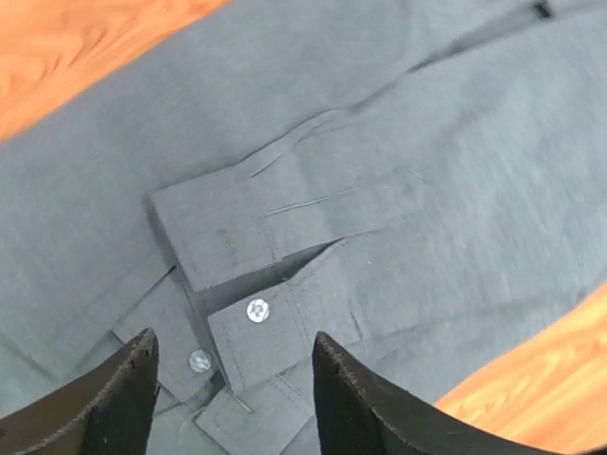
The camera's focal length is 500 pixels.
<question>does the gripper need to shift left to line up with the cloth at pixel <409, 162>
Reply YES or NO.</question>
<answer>NO</answer>
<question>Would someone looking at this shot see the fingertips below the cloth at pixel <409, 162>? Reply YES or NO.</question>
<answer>YES</answer>
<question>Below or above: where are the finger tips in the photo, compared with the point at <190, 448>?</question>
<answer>Above</answer>
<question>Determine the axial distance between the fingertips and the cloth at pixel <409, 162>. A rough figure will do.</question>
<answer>About 16 cm</answer>
